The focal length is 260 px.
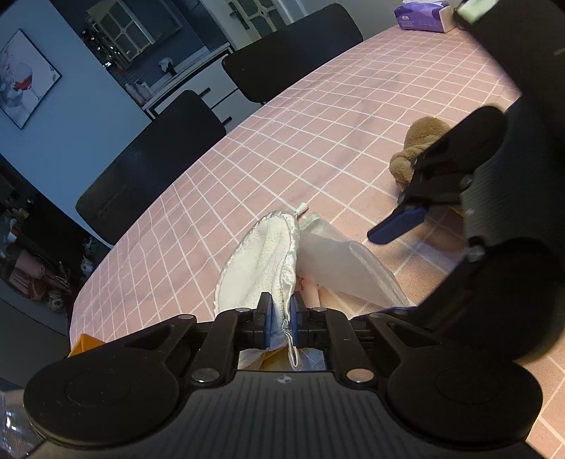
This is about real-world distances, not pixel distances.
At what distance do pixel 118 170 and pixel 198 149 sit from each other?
0.673ft

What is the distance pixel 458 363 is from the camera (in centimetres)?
5.4

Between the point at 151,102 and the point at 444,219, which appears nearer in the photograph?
the point at 444,219

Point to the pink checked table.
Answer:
[317, 117]

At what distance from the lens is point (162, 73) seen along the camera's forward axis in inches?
69.49

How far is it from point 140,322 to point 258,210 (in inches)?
9.73

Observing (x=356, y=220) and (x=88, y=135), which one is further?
(x=88, y=135)

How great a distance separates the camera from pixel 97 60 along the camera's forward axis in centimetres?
105.5

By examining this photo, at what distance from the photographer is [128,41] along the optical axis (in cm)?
147.8

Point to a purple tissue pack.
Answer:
(420, 15)

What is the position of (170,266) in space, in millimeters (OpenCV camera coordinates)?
(-173, 48, 374)

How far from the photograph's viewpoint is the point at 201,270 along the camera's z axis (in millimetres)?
335

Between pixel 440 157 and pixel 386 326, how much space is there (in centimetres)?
9.2

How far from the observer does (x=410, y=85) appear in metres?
0.361

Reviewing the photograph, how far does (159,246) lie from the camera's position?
0.421 m

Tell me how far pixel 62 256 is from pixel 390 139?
10.242 feet

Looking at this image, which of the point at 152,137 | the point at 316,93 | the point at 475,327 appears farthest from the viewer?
the point at 152,137

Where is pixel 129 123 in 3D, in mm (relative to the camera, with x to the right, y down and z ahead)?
(-1017, -727, 1405)

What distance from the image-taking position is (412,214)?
14.3 cm
